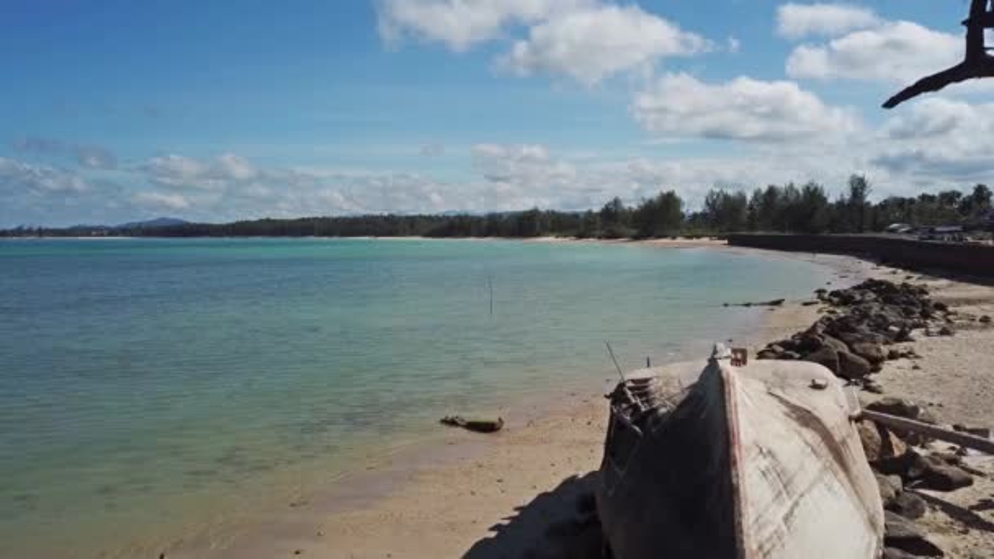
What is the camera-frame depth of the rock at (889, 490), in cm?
739.5
